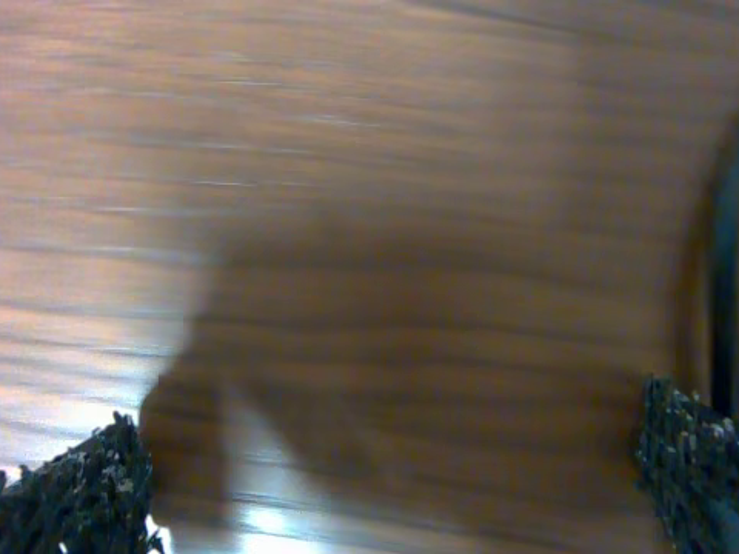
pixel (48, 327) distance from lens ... 10.2 cm
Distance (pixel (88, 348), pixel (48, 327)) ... 0.9 cm
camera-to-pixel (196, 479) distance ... 10.2 cm
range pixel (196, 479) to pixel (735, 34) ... 14.1 cm
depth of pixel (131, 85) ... 10.0 cm
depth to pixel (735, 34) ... 9.8 cm
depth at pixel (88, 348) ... 10.2 cm
